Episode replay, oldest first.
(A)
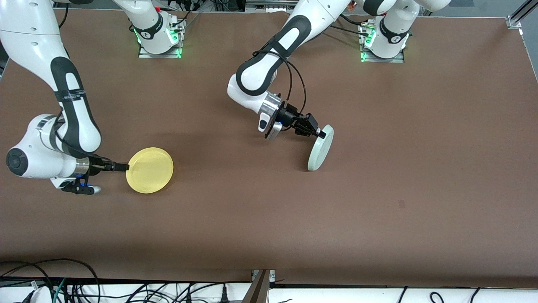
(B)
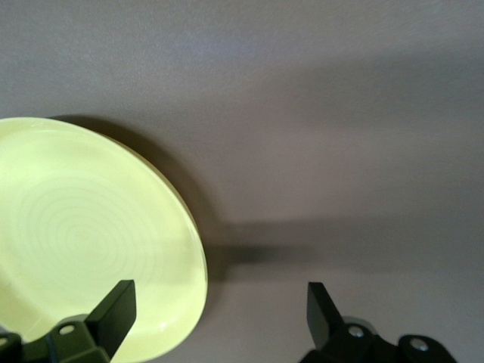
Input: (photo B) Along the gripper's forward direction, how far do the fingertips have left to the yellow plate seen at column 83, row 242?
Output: 3.8 centimeters
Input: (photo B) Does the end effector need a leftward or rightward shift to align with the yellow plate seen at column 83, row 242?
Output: left
